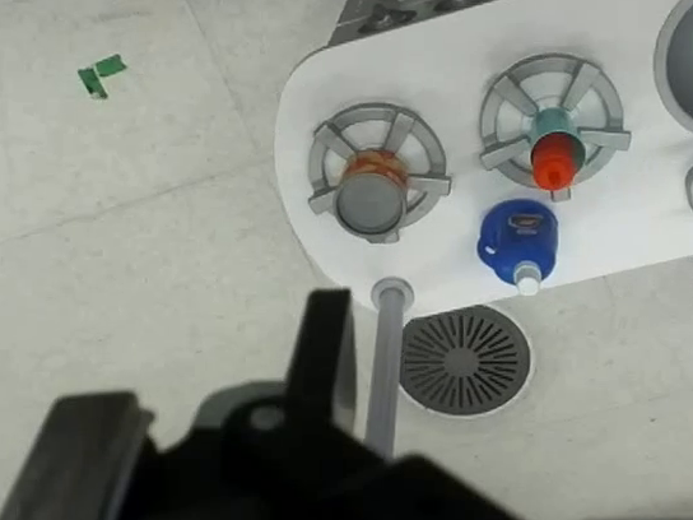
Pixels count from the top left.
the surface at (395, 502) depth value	9 centimeters
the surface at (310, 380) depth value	13 centimeters
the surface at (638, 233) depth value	92 centimeters
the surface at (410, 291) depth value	98 centimeters
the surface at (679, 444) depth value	159 centimeters
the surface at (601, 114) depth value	85 centimeters
